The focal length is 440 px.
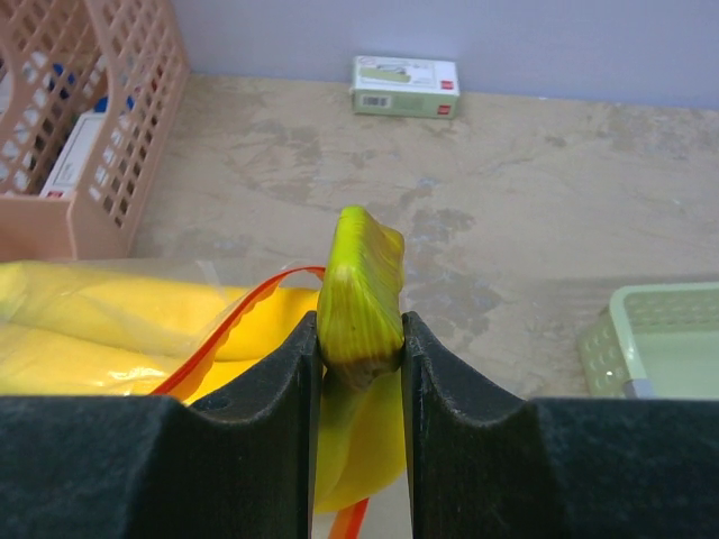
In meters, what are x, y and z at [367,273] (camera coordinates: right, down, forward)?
(0.000, -0.001, 0.116)

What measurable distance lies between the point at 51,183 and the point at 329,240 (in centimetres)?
24.6

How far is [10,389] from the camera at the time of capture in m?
0.163

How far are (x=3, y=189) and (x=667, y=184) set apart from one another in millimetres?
620

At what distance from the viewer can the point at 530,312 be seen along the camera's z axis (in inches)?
15.14

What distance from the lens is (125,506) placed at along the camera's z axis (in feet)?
0.101

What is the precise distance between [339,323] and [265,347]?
69mm

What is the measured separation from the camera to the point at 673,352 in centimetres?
37.1

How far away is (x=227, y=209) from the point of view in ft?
1.380

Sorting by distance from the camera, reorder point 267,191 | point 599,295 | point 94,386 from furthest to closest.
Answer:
point 267,191 > point 599,295 > point 94,386

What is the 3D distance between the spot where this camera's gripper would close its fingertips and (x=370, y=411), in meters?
0.029

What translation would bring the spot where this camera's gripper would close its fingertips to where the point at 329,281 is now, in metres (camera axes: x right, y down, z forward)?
(-0.008, -0.014, -0.036)

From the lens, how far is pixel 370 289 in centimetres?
11.3

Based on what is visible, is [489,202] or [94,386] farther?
[489,202]

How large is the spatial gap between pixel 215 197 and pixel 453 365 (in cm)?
38.2

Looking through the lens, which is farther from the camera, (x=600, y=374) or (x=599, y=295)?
(x=599, y=295)

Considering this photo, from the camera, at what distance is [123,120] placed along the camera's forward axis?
1.253ft

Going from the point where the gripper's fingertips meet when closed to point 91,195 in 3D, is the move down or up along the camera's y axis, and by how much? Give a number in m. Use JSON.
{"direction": "up", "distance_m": 0.076}

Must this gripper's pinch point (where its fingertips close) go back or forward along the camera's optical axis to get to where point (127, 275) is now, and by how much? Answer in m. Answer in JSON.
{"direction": "forward", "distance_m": 0.043}

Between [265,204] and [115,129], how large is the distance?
5.47 inches

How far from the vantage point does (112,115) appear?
0.359 metres

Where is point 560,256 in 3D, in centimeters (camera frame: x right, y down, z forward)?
(18.2, -1.8, 41.4)

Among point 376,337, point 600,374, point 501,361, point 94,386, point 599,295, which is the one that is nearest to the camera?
point 376,337

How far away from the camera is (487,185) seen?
449 mm

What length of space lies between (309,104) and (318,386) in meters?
0.441

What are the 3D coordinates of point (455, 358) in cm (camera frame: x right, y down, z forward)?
(2.0, 1.9, 10.1)
